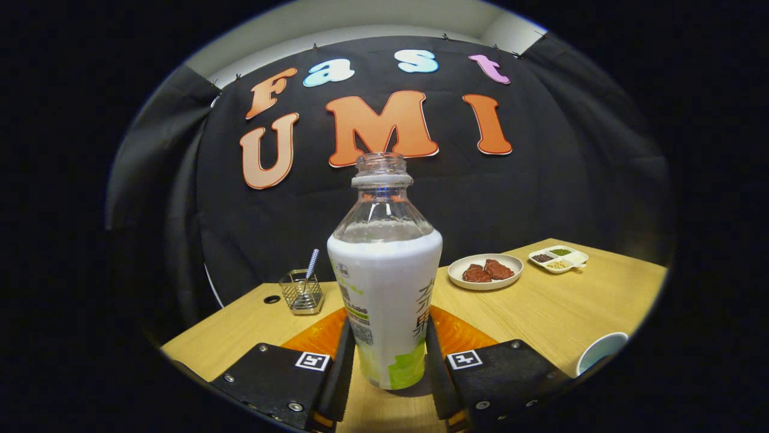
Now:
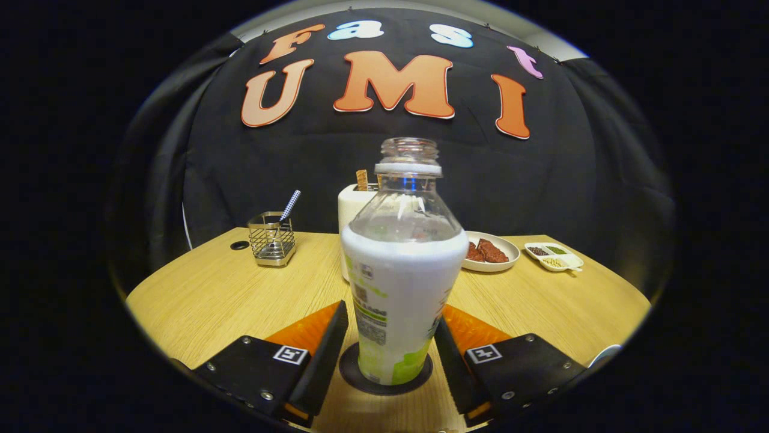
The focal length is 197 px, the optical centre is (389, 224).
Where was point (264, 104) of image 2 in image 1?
[264, 165]
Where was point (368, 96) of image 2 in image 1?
[358, 147]
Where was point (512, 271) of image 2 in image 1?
[518, 283]
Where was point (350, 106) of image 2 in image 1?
[344, 161]
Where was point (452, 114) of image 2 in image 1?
[436, 150]
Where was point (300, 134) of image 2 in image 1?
[305, 192]
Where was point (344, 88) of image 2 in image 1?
[334, 143]
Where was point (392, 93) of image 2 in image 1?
[378, 140]
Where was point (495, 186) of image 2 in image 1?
[492, 207]
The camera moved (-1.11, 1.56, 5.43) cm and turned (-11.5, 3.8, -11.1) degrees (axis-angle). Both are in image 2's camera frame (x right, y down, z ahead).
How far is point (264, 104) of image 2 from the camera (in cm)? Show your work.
In image 1: (264, 165)
Lens distortion: too large to triangulate
Depth ≈ 42.1 cm
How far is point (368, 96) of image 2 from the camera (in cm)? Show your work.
In image 1: (358, 147)
Lens distortion: too large to triangulate
Depth ≈ 43.5 cm
